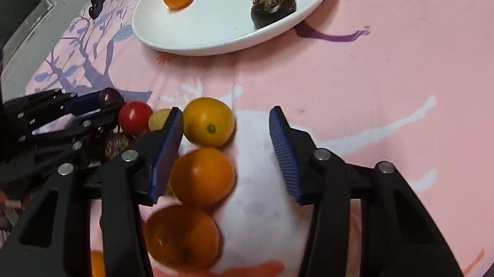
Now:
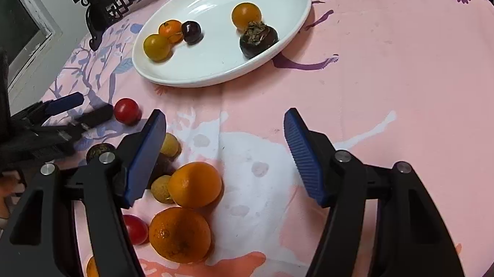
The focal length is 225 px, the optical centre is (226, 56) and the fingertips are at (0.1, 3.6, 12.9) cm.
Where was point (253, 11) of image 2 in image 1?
out of view
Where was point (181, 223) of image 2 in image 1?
[183, 227]
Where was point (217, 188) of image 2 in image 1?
[228, 179]
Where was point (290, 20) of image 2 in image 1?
out of view
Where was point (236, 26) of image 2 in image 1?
out of view
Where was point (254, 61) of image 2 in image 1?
[273, 28]
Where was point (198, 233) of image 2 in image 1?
[203, 237]
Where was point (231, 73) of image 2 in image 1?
[246, 40]
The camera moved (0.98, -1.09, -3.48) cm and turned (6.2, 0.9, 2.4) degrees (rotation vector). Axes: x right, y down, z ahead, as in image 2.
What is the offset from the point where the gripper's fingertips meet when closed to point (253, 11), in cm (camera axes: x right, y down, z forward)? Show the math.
Match in image 1: out of view, so can't triangulate
Estimated depth ≈ 26.3 cm
Right of the camera = (x - centre x) × depth / focal length = (253 - 226) × 26.3 / 225 = 3.2 cm
Down from the camera = (y - centre y) × depth / focal length = (11 - 56) × 26.3 / 225 = -5.3 cm
From the fingertips = (right, down, depth) - fingertips = (3.2, -5.3, 26.3) - (0.1, 3.6, 12.9) = (3.1, -8.9, 13.4) cm
Is that point where the fingertips would close? no
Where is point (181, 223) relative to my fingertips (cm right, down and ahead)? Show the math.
Match in image 1: (183, 227)
Lens distortion: too large to triangulate
Estimated depth ≈ 11.4 cm
Right of the camera ≈ -2.9 cm
Down from the camera ≈ 10.9 cm
From the fingertips = (right, down, depth) - fingertips = (-2.9, 10.9, 11.4) - (0.1, 3.6, 12.9) = (-3.0, 7.3, -1.5) cm
Is that point where the fingertips would close? no
